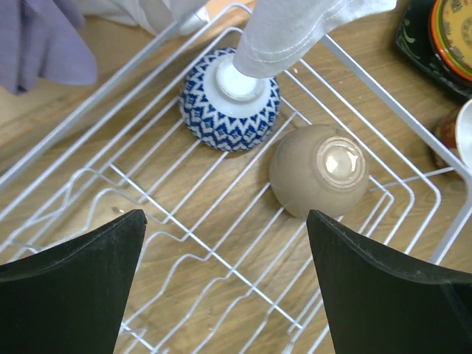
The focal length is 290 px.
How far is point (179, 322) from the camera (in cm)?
31.5
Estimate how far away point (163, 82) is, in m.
0.330
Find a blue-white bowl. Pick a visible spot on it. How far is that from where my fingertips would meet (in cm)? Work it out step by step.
Where the fingertips would meet: at (225, 217), depth: about 14.9 cm
Blue-white bowl: at (230, 108), depth: about 28.3 cm
Ahead = object depth - fingertip depth = 28.3 - 14.9 = 13.4 cm
Right of the fingertips: about -0.1 cm
Down from the fingertips: about -8.9 cm
Total distance = sqrt(ahead^2 + right^2 + down^2) = sqrt(13.4^2 + (-0.1)^2 + (-8.9)^2) = 16.1 cm
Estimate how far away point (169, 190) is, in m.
0.330
